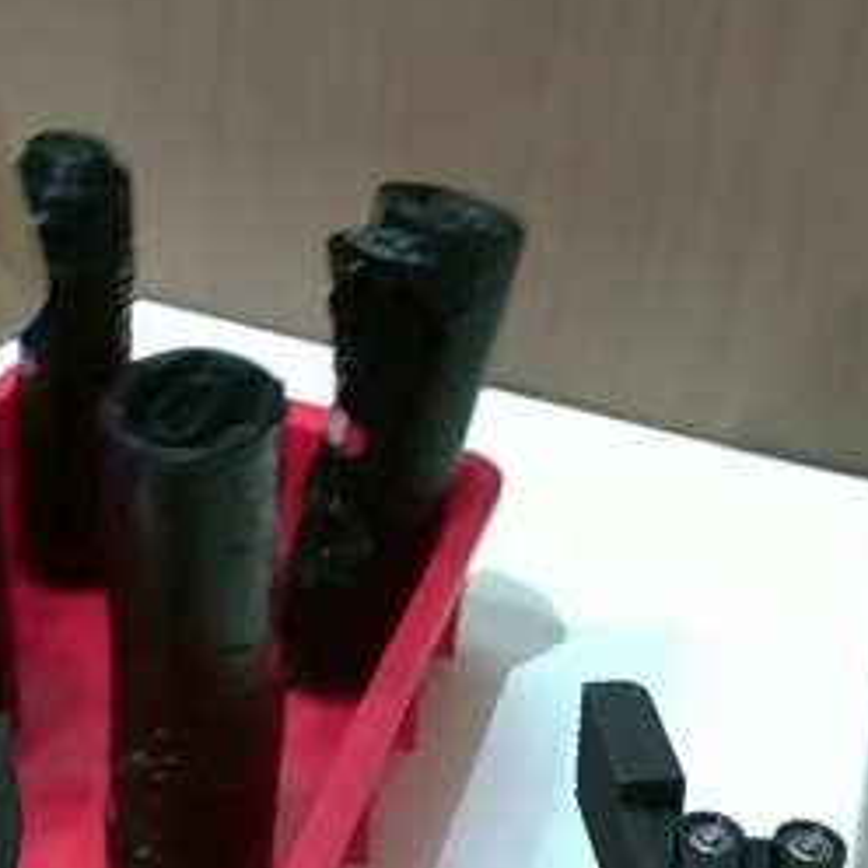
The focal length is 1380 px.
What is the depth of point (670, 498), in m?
0.569
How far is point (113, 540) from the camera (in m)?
0.313
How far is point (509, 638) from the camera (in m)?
0.490
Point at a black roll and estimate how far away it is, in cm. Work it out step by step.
Position in the image: (190, 414)
Opposite edges: (113, 645), (274, 645)
Apparent span = 274 − 113 = 161 px
Actual span ≈ 3.8 cm
Distance from the camera = focal length × actual span ÷ apparent span = 1380 × 3.8 ÷ 161 = 32.6 cm
